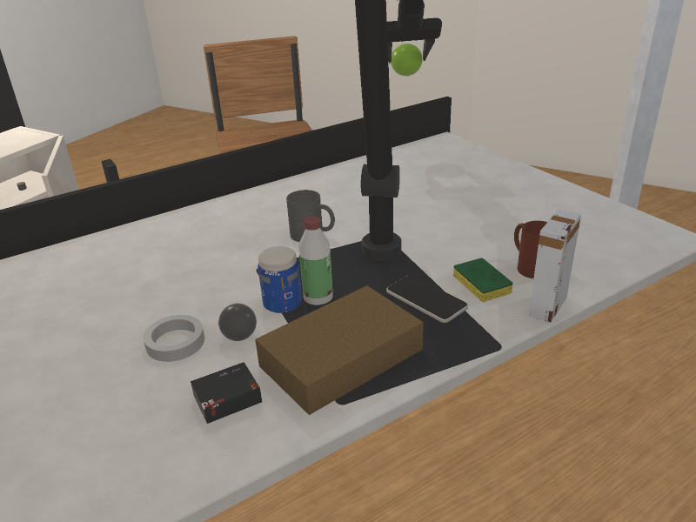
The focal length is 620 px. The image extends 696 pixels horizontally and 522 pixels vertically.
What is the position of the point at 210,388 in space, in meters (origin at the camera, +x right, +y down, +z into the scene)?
(-0.213, 0.197, 0.962)

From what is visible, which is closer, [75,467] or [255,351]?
[75,467]

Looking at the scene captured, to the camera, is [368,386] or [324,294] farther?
[324,294]

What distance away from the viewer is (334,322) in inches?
41.14

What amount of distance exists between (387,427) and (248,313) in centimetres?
98.3

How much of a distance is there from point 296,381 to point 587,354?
1.54m

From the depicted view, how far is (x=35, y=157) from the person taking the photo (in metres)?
2.11

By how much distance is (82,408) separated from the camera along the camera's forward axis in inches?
38.63

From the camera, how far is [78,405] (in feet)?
3.24

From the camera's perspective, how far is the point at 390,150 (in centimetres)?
119.1

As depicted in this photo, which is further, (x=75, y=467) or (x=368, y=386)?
(x=368, y=386)

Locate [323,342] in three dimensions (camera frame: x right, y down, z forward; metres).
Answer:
(-0.040, 0.131, 1.001)

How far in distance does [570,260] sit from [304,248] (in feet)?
1.57

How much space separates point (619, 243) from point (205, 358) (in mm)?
901

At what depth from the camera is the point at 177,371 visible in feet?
3.43

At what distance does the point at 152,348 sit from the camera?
106.4cm

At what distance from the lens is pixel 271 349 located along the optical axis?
3.252 feet
